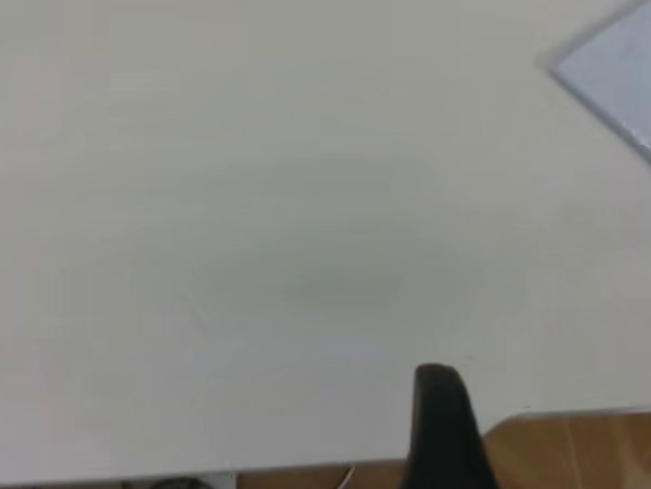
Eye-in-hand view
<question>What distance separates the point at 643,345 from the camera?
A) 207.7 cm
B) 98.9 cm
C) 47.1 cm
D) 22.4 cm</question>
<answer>C</answer>
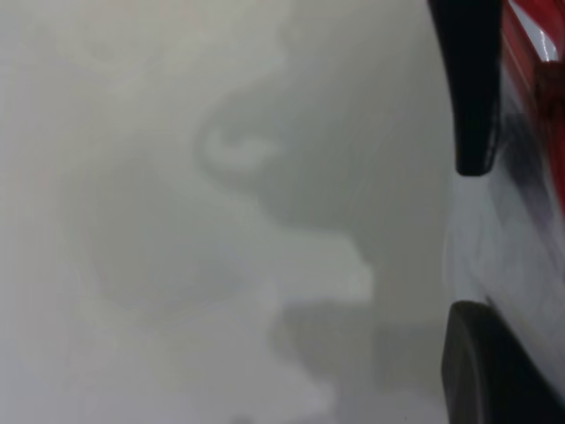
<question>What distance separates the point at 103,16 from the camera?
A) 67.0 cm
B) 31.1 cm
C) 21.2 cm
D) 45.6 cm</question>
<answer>B</answer>
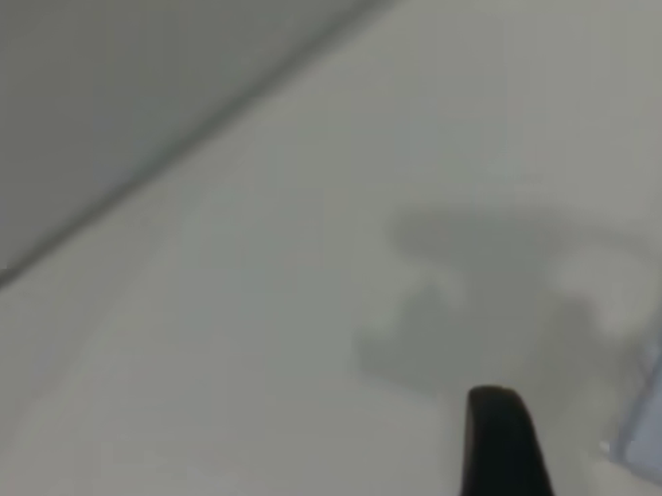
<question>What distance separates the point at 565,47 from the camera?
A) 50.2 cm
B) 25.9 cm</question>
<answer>A</answer>
